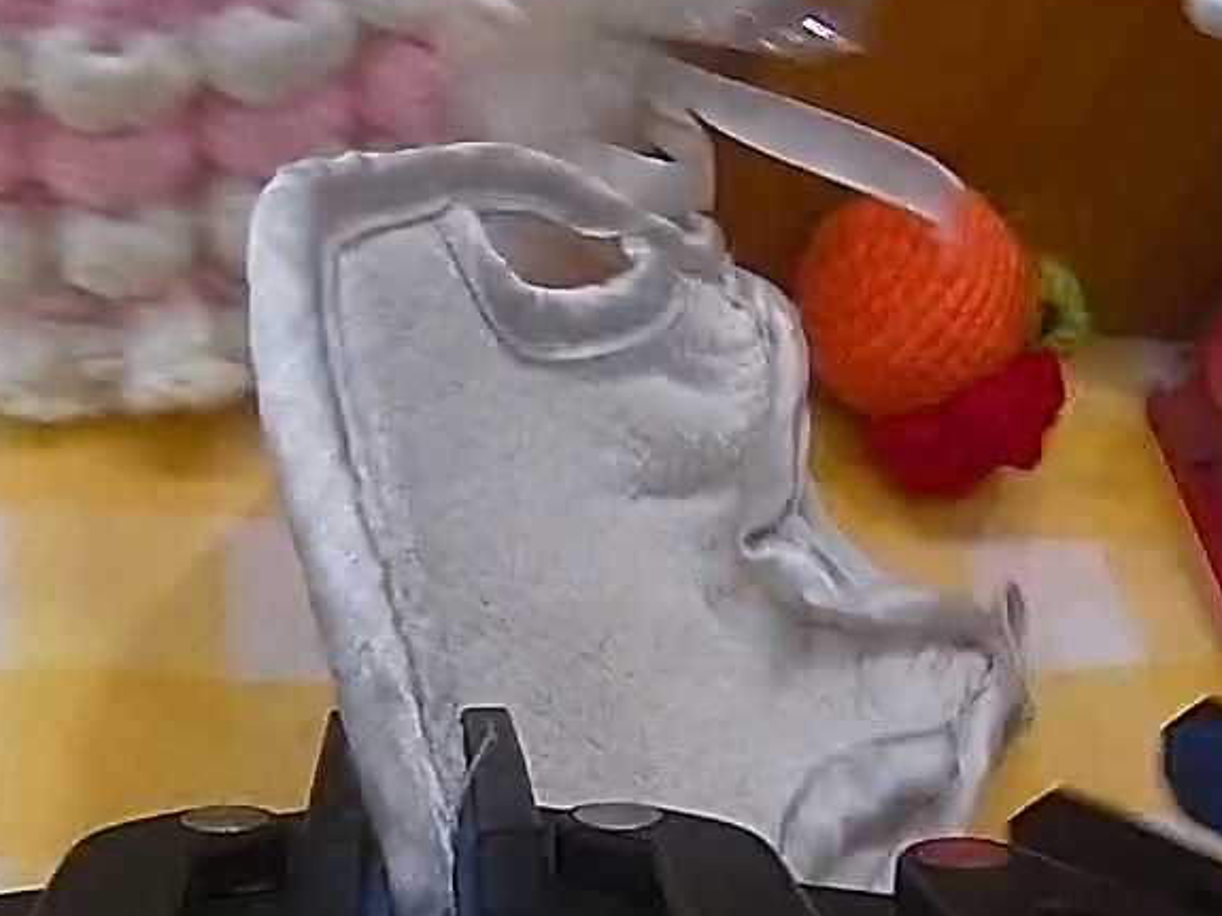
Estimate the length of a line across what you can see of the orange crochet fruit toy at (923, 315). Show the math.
Actual size ≈ 3.2 cm
Opposite edges: (896, 207), (945, 401)
Apparent size = √((945 - 896)² + (401 - 207)²) = 200 px
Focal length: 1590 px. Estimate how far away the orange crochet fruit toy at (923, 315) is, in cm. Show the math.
Distance = focal length · actual size / apparent size = 1590 · 3.2 / 200 = 25.4 cm
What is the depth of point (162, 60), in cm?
20.1
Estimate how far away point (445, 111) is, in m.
0.23
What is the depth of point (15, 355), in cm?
22.2
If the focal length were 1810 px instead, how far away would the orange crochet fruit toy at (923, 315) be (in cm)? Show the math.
Distance = focal length · actual size / apparent size = 1810 · 3.2 / 200 = 29.0 cm
